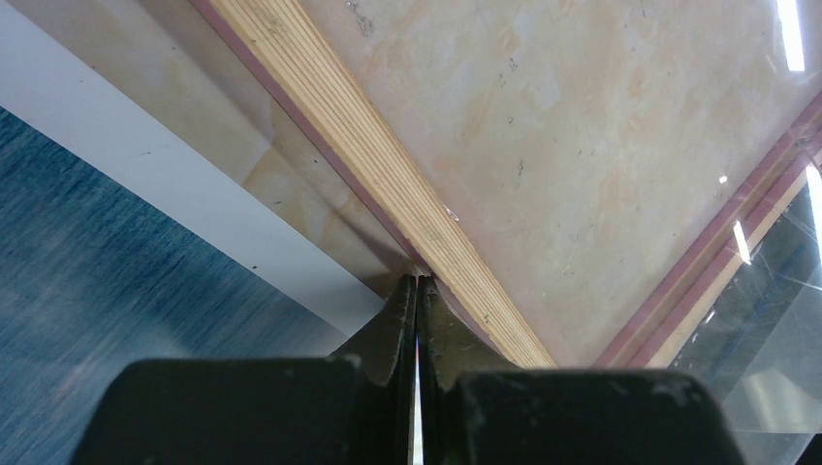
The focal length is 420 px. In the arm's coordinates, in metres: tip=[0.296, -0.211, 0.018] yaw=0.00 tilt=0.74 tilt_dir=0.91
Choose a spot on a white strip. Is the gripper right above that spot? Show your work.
White strip: at (58, 96)
Going straight down, the gripper lands at: (412, 282)
Error right in the picture ≈ -0.088 m
Error up in the picture ≈ 0.065 m
Picture right, in the arm's axes = (cos(yaw), sin(yaw)) = (cos(0.00), sin(0.00)) = (1.000, 0.000)
Picture up, in the arm's axes = (-sin(yaw), cos(yaw)) = (0.000, 1.000)
Move = error right × picture right + error up × picture up = -0.088 × (1.000, 0.000) + 0.065 × (0.000, 1.000) = (-0.088, 0.065) m
New position = tip + move = (0.296, -0.211) + (-0.088, 0.065) = (0.208, -0.146) m
Length of the move = √((-0.088)² + 0.065²) = 0.109 m
Lined up (within 0.02 m)? 0.109 ≥ 0.02, so no
